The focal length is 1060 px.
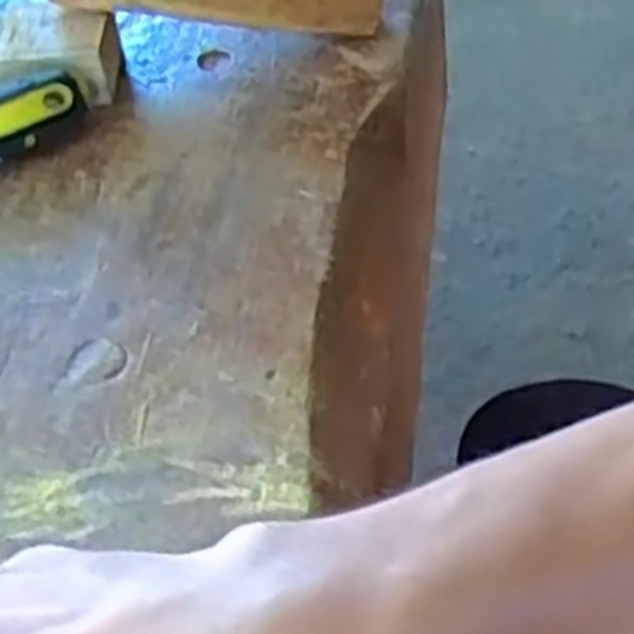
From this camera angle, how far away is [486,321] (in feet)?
4.459

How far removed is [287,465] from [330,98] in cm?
22.8

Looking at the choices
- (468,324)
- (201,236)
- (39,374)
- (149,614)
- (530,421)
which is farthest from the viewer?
(468,324)

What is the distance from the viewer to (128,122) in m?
0.543

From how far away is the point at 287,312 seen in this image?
1.434 feet

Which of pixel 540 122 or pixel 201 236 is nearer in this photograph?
pixel 201 236

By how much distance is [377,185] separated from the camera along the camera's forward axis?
518 mm

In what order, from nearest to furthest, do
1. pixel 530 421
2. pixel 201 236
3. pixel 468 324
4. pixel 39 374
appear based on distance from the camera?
pixel 39 374 → pixel 201 236 → pixel 530 421 → pixel 468 324

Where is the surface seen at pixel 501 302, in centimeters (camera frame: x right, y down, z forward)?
(24.0, -2.0, 138.5)

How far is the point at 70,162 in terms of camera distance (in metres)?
0.524

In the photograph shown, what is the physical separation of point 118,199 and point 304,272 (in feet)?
0.349

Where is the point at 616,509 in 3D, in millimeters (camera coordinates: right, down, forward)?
(73, 47, 261)

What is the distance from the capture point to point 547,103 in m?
1.639

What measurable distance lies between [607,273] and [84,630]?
1.253 metres

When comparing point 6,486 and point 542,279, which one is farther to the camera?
point 542,279

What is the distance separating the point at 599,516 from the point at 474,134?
139.2cm

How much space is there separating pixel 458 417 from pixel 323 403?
2.939 feet

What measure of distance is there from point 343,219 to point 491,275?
97.6cm

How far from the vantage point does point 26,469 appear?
15.44 inches

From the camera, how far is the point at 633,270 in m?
1.398

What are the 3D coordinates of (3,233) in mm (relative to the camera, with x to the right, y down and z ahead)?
(-145, -39, 490)

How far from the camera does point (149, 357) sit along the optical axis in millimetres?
425

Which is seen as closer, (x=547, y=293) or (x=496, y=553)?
(x=496, y=553)
